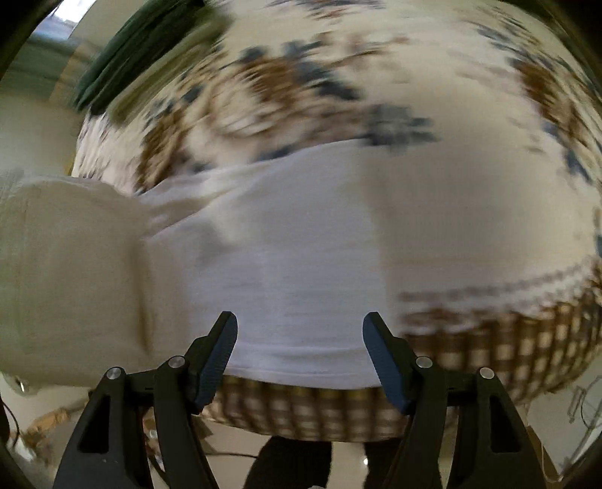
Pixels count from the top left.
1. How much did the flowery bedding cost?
I can't tell what the bedding cost from a photo.
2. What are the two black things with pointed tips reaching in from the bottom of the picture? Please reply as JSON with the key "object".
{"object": "gripper fingers"}
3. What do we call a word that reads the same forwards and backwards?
A word that reads the same in both directions is called a palindrome.
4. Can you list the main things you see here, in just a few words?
Floral bedding, white cloth, dark green fabric, black gripper fingers
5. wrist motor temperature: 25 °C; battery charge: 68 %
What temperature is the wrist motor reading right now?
25 °C
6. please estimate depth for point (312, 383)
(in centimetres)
19.8
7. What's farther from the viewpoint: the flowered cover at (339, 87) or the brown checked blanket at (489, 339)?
flowered cover
